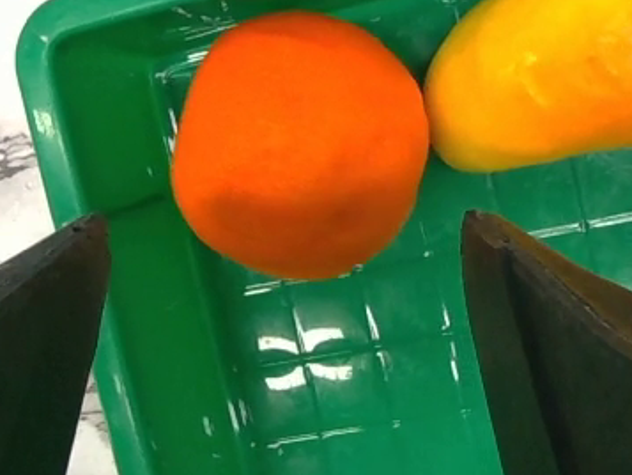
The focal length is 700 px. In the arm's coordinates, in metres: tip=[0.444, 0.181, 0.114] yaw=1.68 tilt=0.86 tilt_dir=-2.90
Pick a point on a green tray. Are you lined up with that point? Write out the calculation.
Green tray: at (296, 420)
Where the gripper would land if lowered straight down: (310, 216)
Error right in the image ≈ -0.019 m
Error up in the image ≈ -0.082 m
Image right, in the arm's axes = (cos(yaw), sin(yaw)) = (cos(1.68), sin(1.68)) = (-0.109, 0.994)
Image up, in the arm's axes = (-sin(yaw), cos(yaw)) = (-0.994, -0.109)
Move = error right × image right + error up × image up = -0.019 × (-0.109, 0.994) + (-0.082) × (-0.994, -0.109) = (0.084, -0.010) m
Target = tip + move = (0.444, 0.181) + (0.084, -0.010) = (0.528, 0.171) m
Length of the move = √(0.084² + (-0.010)²) = 0.085 m
Lined up (within 0.02 m)? 0.085 ≥ 0.02, so no
